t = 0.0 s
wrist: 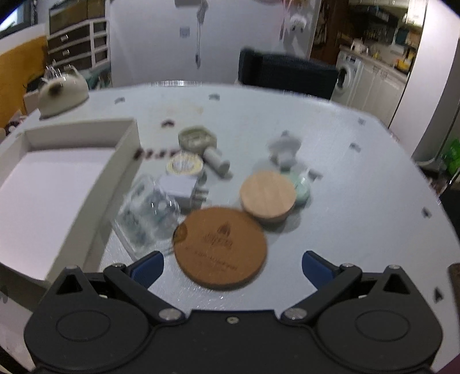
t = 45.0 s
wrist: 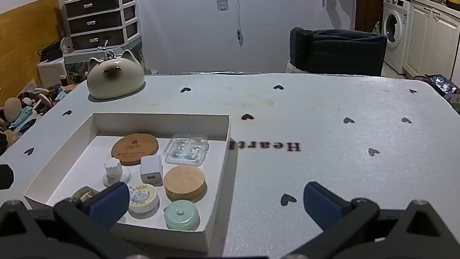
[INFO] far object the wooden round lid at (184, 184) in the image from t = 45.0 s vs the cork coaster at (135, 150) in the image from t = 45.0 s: The cork coaster
